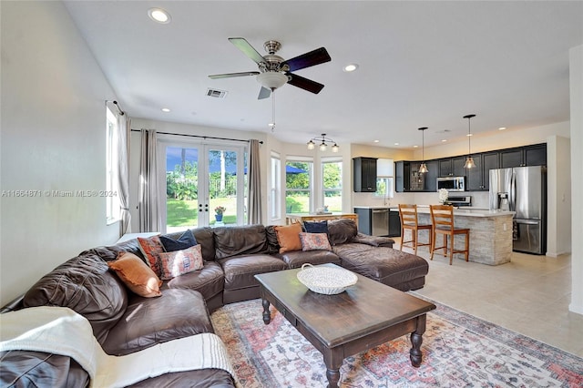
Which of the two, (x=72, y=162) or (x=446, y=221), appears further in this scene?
(x=446, y=221)

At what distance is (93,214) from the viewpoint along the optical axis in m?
2.60

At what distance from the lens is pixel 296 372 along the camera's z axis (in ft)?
5.74

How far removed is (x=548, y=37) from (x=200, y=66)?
3.35 metres

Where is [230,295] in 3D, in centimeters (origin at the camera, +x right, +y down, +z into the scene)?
(-69, 114, 279)

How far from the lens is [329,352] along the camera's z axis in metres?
1.42

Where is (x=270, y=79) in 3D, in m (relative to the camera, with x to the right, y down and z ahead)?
(-0.18, -0.96, 2.09)

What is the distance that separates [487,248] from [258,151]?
4734 millimetres

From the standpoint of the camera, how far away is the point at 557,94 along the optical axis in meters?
3.51

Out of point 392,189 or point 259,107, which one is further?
point 392,189

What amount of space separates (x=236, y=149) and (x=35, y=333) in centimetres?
484

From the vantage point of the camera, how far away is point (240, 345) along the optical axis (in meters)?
2.07

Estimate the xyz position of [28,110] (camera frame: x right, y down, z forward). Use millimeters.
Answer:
(-1559, -494, 1480)

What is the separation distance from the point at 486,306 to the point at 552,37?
8.84 feet

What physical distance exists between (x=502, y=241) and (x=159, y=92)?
6.07 m

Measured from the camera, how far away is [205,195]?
5.21m

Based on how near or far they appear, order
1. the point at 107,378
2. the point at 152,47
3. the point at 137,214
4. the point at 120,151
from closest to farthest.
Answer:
the point at 107,378
the point at 152,47
the point at 120,151
the point at 137,214

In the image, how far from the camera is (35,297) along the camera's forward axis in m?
1.27

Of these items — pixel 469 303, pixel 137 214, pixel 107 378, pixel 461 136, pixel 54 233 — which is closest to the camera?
pixel 107 378

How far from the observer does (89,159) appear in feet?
8.11

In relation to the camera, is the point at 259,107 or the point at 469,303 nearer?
the point at 469,303

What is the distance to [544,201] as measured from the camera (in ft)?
16.2

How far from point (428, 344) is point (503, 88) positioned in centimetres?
338
